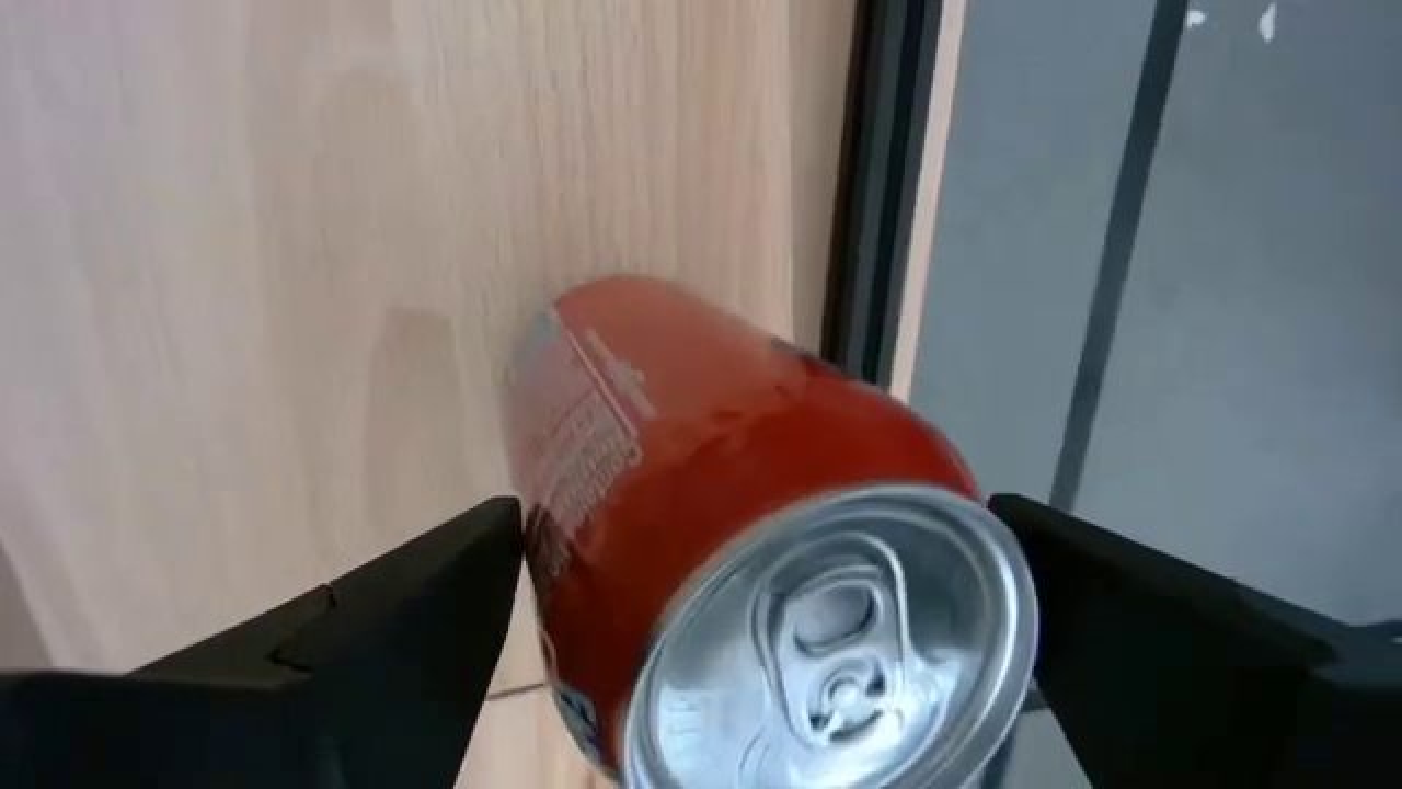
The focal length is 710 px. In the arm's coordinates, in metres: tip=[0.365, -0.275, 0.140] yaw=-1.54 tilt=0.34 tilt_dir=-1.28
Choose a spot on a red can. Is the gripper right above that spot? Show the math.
Red can: pixel (702, 546)
Going straight down, the gripper lands at: (767, 519)
Offset right in the image ≈ -0.019 m
Offset up in the image ≈ 0.011 m (as if seen from straight overhead; perspective puts the point's pixel below the landing spot)
Image right, in the arm's axes = (cos(yaw), sin(yaw)) = (cos(-1.54), sin(-1.54)) = (0.031, -1.000)
Image up, in the arm's axes = (-sin(yaw), cos(yaw)) = (1.000, 0.031)
Move = offset right * image right + offset up * image up = -0.019 * (0.031, -1.000) + 0.011 * (1.000, 0.031) = (0.010, 0.019) m
Target = tip + move = (0.365, -0.275) + (0.010, 0.019) = (0.375, -0.256) m
Distance to move = sqrt(0.010^2 + 0.019^2) = 0.021 m
Lined up (within 0.02 m)? 0.021 >= 0.02, so no
